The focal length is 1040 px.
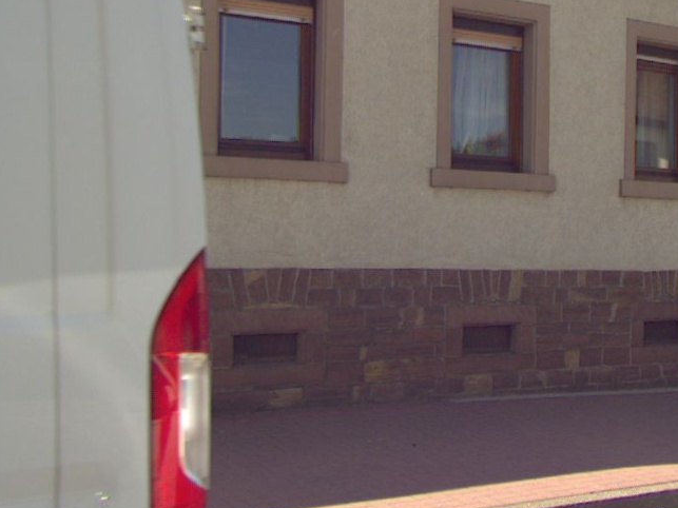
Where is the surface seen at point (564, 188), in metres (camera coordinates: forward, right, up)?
(9.77, 2.16, 0.61)

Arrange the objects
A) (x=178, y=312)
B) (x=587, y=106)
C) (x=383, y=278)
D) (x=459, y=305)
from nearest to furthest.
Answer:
(x=178, y=312), (x=383, y=278), (x=459, y=305), (x=587, y=106)

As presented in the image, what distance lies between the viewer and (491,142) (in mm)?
10222

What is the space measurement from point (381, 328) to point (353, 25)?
636 mm

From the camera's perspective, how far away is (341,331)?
2.16 m

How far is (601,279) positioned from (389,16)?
822cm

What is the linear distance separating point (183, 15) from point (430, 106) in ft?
23.6

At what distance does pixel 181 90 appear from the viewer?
2061 millimetres

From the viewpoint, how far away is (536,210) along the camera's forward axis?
967 centimetres

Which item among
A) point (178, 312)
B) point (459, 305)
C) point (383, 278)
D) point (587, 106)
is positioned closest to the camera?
point (178, 312)

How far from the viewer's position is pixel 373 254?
221cm

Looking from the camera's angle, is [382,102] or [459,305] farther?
[459,305]

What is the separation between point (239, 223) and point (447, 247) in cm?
725

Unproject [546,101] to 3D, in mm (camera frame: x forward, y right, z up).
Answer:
(9712, 1974, 1390)

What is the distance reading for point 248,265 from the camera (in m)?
2.07

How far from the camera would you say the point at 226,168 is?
2.08 meters

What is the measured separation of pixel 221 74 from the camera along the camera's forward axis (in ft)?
6.85

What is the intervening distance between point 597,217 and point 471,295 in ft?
5.48

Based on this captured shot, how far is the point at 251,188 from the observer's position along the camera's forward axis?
2098mm

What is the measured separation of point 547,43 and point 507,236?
1.80 metres

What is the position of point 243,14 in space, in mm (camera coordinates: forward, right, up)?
(2122, -193, 470)

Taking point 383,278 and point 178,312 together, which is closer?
point 178,312
